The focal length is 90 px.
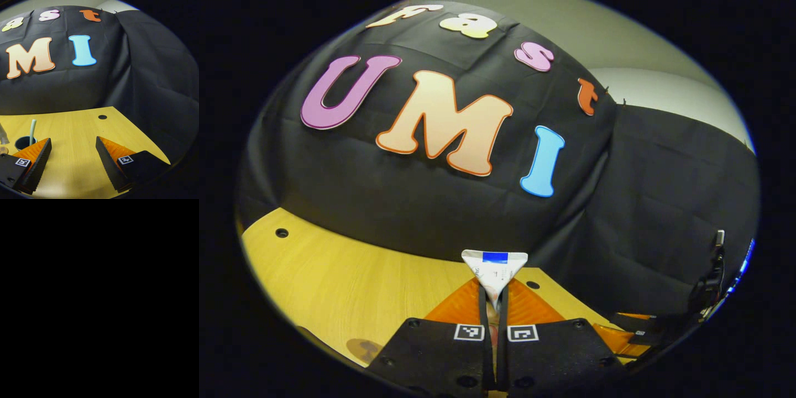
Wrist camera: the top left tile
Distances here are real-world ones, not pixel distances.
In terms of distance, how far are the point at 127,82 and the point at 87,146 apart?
1.953ft

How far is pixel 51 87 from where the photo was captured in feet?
1.714

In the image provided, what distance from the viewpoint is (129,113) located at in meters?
0.785

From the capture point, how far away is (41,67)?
45.5cm

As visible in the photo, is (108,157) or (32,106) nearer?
(108,157)

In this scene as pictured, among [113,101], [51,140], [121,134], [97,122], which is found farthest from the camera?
[113,101]

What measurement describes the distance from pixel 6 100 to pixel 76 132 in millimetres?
636

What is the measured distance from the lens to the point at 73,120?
502 millimetres

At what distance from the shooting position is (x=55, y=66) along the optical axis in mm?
495

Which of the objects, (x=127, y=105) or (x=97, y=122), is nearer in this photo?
(x=97, y=122)

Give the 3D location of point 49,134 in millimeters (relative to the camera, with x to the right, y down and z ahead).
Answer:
(-227, 198, 344)

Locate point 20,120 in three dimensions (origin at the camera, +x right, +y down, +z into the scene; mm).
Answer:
(-530, 166, 414)

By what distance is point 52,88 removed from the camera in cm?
52.6

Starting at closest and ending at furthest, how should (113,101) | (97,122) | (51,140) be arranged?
(51,140)
(97,122)
(113,101)

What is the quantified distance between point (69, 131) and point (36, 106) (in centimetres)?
35.8

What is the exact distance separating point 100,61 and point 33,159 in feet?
2.142

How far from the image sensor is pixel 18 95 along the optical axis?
43.8 cm

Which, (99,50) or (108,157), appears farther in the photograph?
(99,50)

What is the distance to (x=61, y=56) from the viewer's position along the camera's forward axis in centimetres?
48.8

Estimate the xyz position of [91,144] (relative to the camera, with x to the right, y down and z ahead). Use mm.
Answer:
(-20, 206, 321)

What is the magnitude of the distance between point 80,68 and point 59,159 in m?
0.581

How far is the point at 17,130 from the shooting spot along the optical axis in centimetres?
31.0

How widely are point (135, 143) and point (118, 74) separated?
1.771 ft
